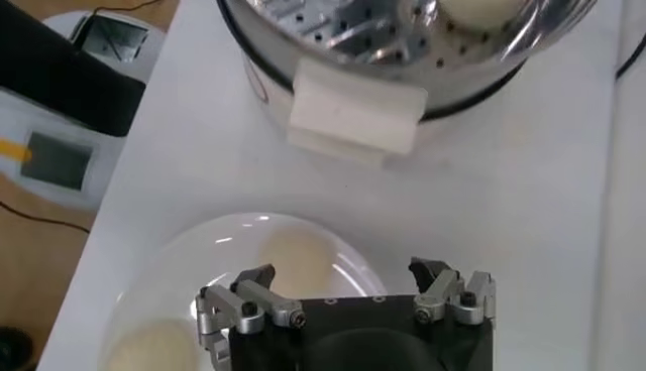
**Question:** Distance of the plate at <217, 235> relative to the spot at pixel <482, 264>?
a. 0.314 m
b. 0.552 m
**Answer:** a

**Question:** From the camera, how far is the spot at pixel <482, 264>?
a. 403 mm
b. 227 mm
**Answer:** a

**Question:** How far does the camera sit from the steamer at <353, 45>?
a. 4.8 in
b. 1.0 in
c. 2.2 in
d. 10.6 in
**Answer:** d

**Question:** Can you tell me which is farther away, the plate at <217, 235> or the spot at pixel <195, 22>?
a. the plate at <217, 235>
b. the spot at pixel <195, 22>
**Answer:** b

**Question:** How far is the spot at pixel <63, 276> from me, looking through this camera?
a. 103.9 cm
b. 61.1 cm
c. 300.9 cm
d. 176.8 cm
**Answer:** a

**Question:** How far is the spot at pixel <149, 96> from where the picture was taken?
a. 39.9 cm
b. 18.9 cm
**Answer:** a

